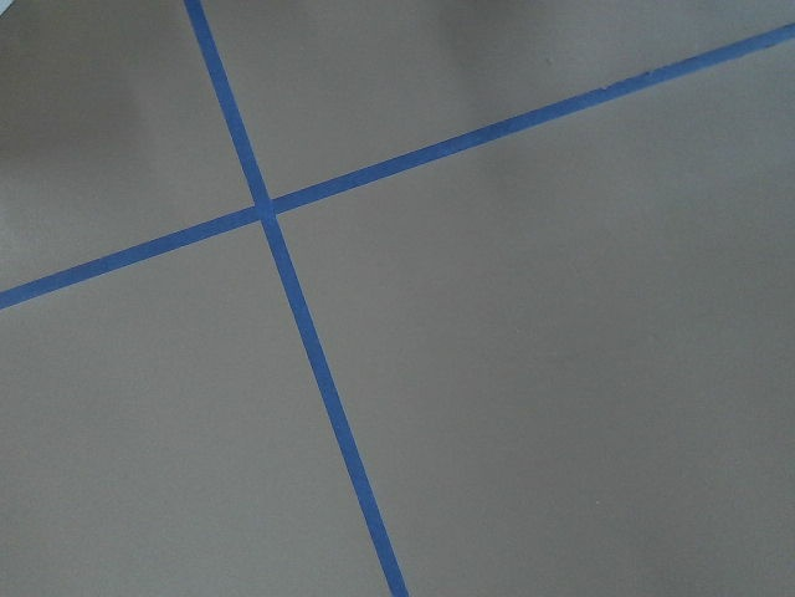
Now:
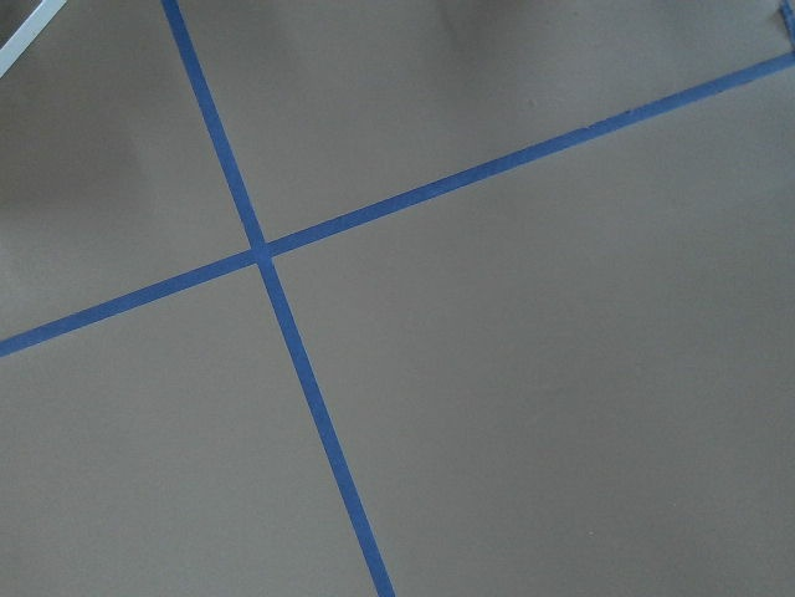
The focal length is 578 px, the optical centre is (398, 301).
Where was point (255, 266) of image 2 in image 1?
[258, 224]
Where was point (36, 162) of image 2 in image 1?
[32, 110]
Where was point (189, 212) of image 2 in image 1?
[191, 165]
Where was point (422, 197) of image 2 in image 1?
[433, 156]
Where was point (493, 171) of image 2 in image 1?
[507, 130]
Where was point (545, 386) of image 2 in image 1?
[555, 353]
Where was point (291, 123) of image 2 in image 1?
[298, 76]
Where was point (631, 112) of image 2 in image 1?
[650, 74]
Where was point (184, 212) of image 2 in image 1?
[186, 165]
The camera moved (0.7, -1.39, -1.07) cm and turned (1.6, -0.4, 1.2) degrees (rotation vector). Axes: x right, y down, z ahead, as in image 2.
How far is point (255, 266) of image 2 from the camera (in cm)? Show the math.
Match in image 1: (258, 224)
Lens distortion: small
With the camera's turn undone = (258, 224) rotated by (-1.6, 0.4, -1.2) degrees = (261, 243)
Shift in y = 243 - 266 = -23 px
Pixels from centre = 243 - 301 = -58 px
Depth = (focal length × move down - pixels from centre × move ahead) / shift = (578 × (-1.39) - (-58) × (-1.07)) / (-23) = (-803.42 - 62.06) / (-23) = -865.48 / (-23) = 37.6 cm
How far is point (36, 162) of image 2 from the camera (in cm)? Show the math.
Match in image 1: (32, 110)
Lens distortion: small
With the camera's turn undone = (32, 110) rotated by (-1.6, 0.4, -1.2) degrees = (37, 136)
Shift in y = 136 - 162 = -26 px
Pixels from centre = 136 - 301 = -165 px
Depth = (focal length × move down - pixels from centre × move ahead) / shift = (578 × (-1.39) - (-165) × (-1.07)) / (-26) = (-803.42 - 176.55) / (-26) = -979.97 / (-26) = 37.7 cm
